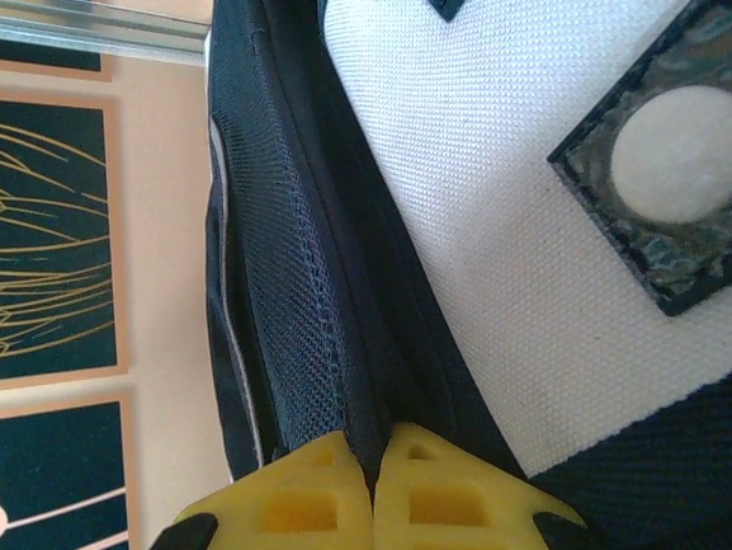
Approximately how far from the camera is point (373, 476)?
0.240 ft

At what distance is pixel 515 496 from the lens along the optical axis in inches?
2.62

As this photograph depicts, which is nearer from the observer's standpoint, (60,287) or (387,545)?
(387,545)

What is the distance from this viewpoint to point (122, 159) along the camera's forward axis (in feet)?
1.944

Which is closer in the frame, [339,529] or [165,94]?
[339,529]

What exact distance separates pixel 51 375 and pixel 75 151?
25.7 centimetres

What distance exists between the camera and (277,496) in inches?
2.72

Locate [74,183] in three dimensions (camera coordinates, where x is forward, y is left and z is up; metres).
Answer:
(0.571, 0.337, 0.106)

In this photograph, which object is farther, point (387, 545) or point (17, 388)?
point (17, 388)

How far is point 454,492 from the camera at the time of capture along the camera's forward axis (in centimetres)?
7.0

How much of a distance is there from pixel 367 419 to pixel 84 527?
0.645 m

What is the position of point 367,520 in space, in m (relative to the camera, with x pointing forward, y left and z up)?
(0.062, 0.000, -0.030)

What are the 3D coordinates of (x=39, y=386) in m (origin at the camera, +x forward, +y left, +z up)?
(0.552, 0.366, -0.125)

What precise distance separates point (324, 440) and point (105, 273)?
0.582 metres

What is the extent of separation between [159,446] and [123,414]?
0.058 meters

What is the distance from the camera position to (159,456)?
604 millimetres

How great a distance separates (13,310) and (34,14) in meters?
0.322

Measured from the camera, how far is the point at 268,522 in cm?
6.6

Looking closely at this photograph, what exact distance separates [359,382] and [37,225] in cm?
60.2

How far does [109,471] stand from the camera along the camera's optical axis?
1.908 ft

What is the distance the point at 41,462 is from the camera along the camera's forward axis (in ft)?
1.808
